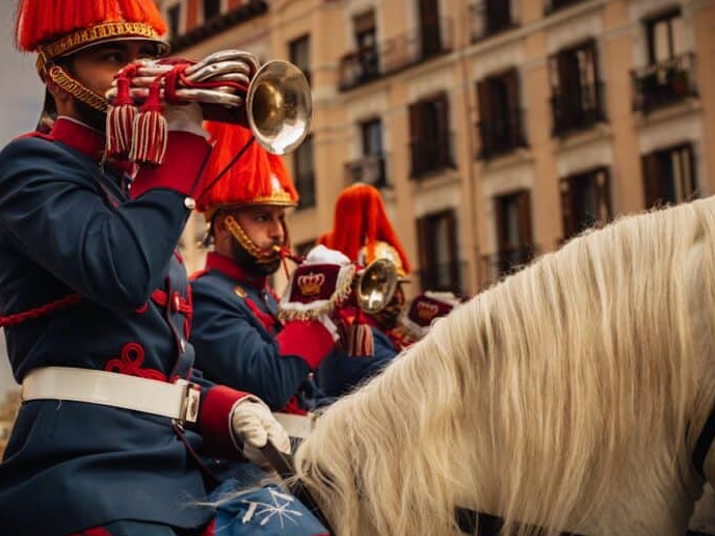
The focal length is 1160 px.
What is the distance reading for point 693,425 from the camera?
2329mm

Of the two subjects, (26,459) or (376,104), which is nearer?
(26,459)

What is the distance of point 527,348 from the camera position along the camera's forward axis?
239 centimetres

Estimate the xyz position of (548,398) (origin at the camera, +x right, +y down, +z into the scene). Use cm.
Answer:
(38, 26, 235)

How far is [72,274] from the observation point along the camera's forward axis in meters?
2.24

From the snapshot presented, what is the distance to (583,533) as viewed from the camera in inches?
91.1

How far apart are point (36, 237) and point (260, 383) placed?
163 cm

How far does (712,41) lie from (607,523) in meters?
19.3

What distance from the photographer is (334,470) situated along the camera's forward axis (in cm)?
244

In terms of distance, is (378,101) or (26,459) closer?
(26,459)

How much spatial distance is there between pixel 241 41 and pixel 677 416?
2819cm

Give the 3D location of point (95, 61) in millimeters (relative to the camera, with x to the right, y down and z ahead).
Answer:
(-600, -472, 2638)

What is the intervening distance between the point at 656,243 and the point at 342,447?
783 millimetres

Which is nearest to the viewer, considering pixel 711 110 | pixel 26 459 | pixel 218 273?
pixel 26 459

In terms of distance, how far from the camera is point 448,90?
25264 millimetres

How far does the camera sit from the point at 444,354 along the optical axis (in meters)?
2.46

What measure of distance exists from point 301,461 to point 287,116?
740 millimetres

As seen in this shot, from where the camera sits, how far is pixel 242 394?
2.71 m

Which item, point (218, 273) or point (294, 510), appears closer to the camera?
point (294, 510)

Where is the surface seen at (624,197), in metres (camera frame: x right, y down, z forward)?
(5.01, -1.32, 21.89)

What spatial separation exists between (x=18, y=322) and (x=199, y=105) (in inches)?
23.4

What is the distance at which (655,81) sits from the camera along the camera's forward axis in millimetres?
21320

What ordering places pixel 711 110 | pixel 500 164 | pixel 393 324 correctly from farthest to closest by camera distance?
pixel 500 164
pixel 711 110
pixel 393 324
